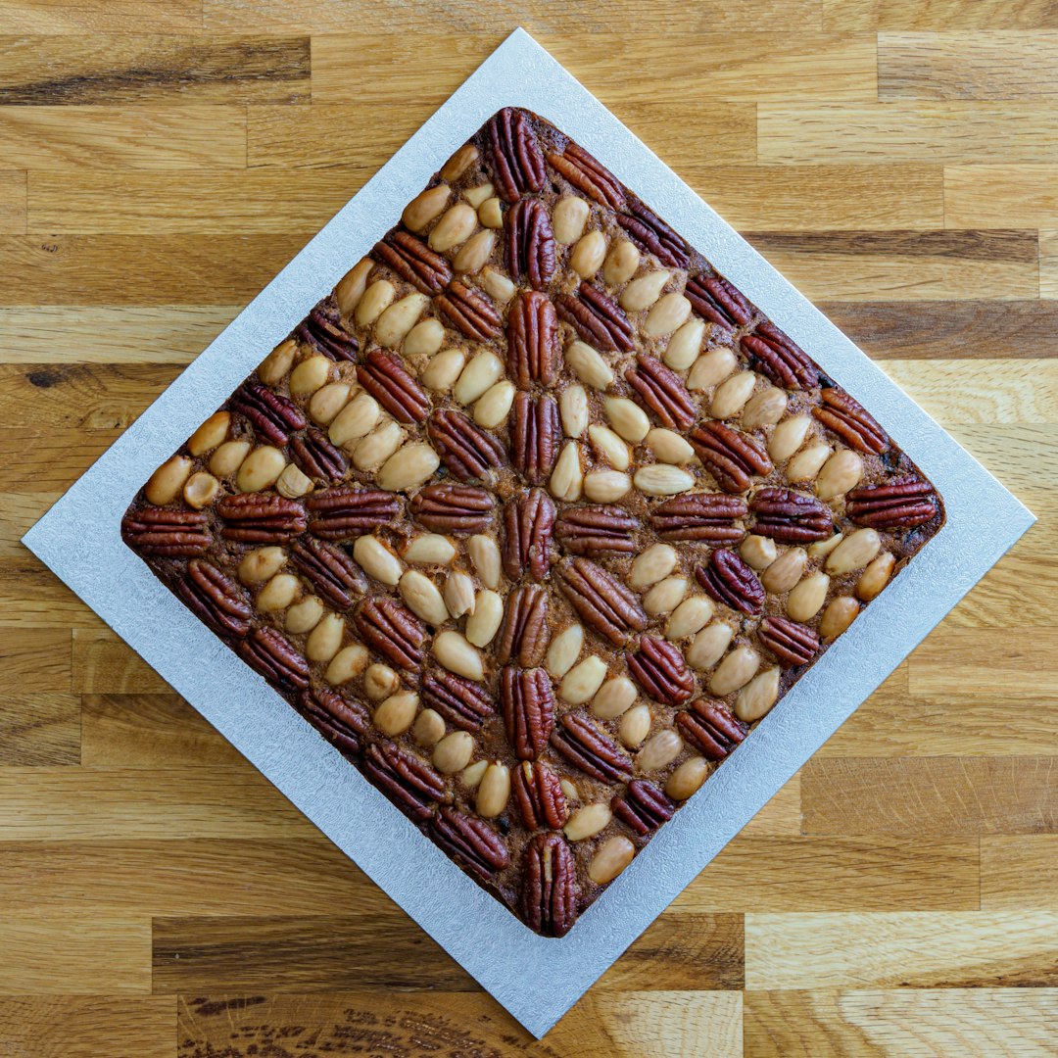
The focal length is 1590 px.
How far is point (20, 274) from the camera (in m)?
0.60
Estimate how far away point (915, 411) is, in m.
0.59
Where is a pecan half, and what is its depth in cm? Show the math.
Pixel: (550, 886)
Endpoints: (548, 834), (551, 936)
Apparent size = sqrt((551 - 548)^2 + (936 - 834)^2) = 102 px
True size: about 3.5 cm
Distance from the camera = focal length * true size / apparent size = 1590 * 3.5 / 102 = 54.6 cm
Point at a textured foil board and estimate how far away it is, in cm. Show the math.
Pixel: (319, 770)
Endpoints: (61, 504), (927, 630)
Apparent size = sqrt((927 - 61)^2 + (630 - 504)^2) = 875 px
True size: about 32.5 cm
Distance from the camera = focal length * true size / apparent size = 1590 * 32.5 / 875 = 59.1 cm
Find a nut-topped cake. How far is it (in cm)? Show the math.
Pixel: (534, 514)
Endpoints: (484, 127), (572, 921)
Apparent size = sqrt((572 - 484)^2 + (921 - 127)^2) = 799 px
True size: about 27.4 cm
Distance from the camera = focal length * true size / apparent size = 1590 * 27.4 / 799 = 54.5 cm
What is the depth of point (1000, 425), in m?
0.60
